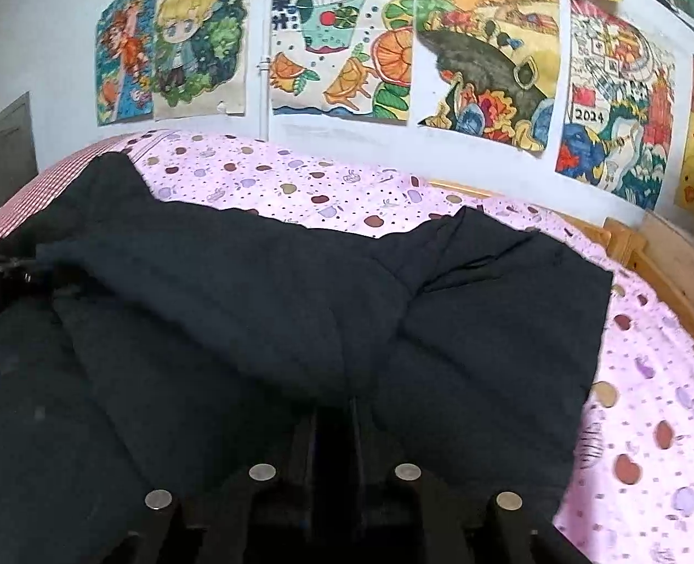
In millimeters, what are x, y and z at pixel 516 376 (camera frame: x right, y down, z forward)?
(85, 45, 150)

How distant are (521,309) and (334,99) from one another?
1.787 feet

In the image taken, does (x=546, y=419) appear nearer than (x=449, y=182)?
Yes

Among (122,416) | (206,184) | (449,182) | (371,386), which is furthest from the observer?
(449,182)

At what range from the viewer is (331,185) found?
39.7 centimetres

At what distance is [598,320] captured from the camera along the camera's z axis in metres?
0.162

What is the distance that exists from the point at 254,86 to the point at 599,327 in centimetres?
68.3

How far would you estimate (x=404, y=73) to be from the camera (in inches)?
20.28

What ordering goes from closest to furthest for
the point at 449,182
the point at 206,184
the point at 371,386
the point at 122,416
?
the point at 122,416, the point at 371,386, the point at 206,184, the point at 449,182

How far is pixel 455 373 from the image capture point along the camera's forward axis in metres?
0.158

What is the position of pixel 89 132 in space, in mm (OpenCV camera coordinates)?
(-748, -476, 723)

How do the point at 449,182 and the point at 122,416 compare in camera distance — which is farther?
the point at 449,182

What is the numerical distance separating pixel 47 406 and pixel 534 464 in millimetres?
214

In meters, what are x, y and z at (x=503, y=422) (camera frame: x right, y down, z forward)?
(0.073, 0.062, 0.135)

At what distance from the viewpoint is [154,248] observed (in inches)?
6.71

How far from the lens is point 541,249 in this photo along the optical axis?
0.192 m

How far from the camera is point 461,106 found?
51.9cm

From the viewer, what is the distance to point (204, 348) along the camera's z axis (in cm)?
14.5

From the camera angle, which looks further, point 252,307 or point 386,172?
point 386,172

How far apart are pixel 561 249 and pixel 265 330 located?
0.189 m

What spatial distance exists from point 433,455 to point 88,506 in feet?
0.451

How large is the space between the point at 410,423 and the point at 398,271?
8.8 cm

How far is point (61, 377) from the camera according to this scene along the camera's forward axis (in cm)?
10.8
